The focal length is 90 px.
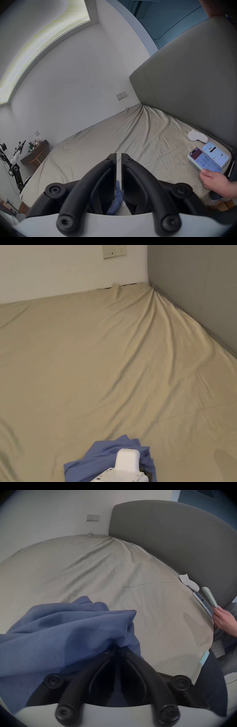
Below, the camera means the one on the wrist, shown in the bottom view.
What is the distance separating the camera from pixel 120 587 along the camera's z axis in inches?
8.74

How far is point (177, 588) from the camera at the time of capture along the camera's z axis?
0.30 m

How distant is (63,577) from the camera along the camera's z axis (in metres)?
0.21

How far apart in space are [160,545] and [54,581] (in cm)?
65.0

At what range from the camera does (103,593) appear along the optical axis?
0.20 m

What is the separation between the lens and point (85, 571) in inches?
9.65

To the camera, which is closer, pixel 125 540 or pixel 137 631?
pixel 137 631

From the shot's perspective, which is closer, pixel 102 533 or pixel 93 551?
pixel 93 551

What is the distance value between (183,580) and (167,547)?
26.2 cm

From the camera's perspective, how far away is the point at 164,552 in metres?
0.46

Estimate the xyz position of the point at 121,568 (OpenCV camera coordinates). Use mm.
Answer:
(10, -139, 287)

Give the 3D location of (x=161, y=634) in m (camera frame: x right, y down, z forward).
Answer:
(0.087, 0.054, 0.162)

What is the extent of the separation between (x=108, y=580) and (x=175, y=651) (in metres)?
0.24

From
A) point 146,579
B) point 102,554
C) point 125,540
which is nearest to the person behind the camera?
point 146,579

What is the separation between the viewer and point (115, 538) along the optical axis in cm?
77.0

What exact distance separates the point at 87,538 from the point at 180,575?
855 mm

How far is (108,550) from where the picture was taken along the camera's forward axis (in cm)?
41.0

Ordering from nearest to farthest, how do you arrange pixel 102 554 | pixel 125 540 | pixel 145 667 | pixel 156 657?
pixel 145 667
pixel 156 657
pixel 102 554
pixel 125 540

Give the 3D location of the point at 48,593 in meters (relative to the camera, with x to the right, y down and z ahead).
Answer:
(-0.168, -0.035, 0.166)

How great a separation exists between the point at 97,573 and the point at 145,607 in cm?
16.9

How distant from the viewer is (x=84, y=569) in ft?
0.82

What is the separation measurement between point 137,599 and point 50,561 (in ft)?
1.26

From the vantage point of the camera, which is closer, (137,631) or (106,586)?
(137,631)
